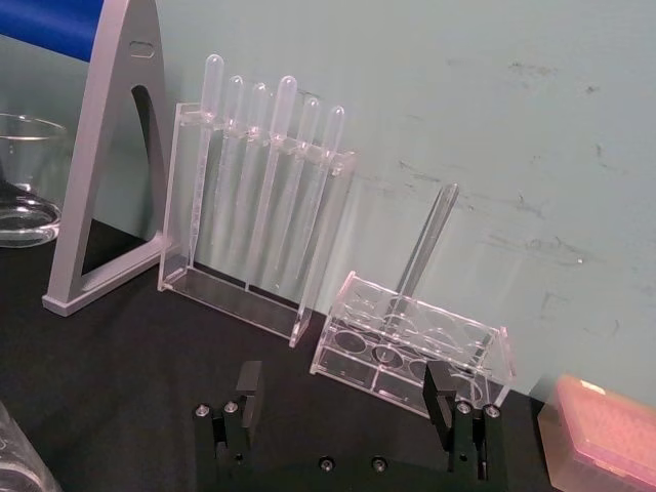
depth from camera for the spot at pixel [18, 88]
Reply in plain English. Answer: The spot at pixel [18, 88] has a depth from the camera of 47.9 cm.
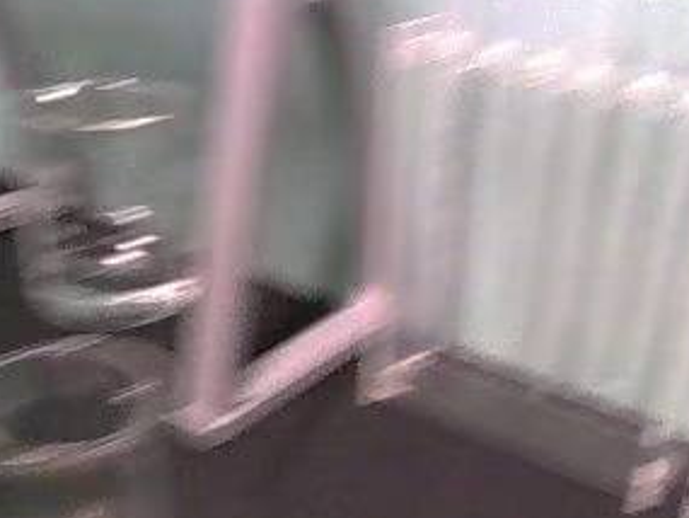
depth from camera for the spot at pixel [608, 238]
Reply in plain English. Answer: The spot at pixel [608, 238] has a depth from the camera of 46.2 cm.
